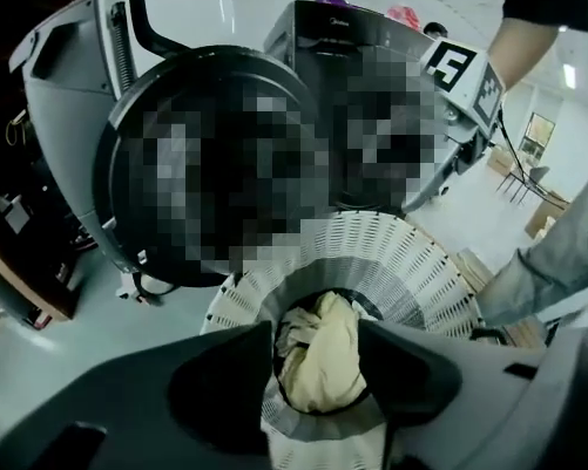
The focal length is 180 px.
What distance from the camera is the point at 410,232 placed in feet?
1.03

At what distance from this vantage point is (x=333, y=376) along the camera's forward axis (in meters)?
0.34

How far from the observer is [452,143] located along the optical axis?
122mm

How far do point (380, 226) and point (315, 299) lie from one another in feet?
1.02

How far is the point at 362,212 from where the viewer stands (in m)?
0.34

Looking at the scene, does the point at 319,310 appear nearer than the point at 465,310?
No

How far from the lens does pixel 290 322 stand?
45.5 cm

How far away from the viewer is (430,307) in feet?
0.93

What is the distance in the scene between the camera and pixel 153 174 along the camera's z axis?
0.20m

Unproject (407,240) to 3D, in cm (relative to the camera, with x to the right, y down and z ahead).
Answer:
(23.6, 1.2, 32.3)

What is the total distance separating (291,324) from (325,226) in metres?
0.28

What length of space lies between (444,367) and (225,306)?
0.26 meters

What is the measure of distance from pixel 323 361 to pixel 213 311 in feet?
0.98

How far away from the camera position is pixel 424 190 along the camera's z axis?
0.15m

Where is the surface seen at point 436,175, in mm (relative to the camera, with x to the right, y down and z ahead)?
(139, -60, 138)

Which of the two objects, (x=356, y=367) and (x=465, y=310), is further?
(x=356, y=367)

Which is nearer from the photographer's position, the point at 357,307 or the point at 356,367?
the point at 356,367

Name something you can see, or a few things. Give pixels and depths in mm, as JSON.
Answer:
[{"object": "cloth", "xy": [324, 367], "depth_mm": 352}]
